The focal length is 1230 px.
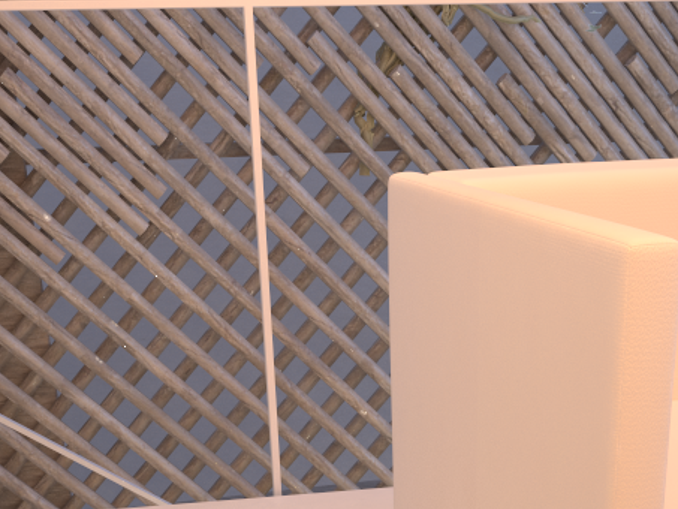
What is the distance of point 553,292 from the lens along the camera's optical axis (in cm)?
62

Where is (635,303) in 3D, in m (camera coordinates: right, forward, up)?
(0.12, 0.53, -0.02)

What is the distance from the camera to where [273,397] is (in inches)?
54.0

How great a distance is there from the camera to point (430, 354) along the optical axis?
880mm

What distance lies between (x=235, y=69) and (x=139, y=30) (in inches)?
7.7

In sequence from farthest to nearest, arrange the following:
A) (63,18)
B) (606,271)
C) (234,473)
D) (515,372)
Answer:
(234,473) → (63,18) → (515,372) → (606,271)

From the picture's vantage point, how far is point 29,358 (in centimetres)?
268

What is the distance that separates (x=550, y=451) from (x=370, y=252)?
231cm

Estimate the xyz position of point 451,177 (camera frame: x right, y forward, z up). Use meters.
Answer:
(0.08, 0.95, 0.05)

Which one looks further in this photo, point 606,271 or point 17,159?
point 17,159

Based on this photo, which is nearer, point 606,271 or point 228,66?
point 606,271

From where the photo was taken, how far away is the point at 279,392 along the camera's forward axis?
4334 mm

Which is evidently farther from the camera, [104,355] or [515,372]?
[104,355]

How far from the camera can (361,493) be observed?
1.37m

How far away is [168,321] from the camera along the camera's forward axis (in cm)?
276

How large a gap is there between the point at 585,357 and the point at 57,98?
2.22m

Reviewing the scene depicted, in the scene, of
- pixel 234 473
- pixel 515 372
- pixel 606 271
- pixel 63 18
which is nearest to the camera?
pixel 606 271

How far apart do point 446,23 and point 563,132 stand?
343 millimetres

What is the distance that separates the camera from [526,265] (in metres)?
0.66

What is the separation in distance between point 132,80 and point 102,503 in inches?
33.8

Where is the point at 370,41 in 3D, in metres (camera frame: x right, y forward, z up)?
(0.10, 4.27, 0.61)

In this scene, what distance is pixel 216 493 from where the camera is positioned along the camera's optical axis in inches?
113

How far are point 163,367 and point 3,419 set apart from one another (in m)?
0.68
